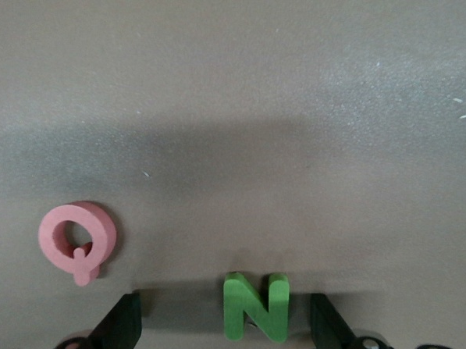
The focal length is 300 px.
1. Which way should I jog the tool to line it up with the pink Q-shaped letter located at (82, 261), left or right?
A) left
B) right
A
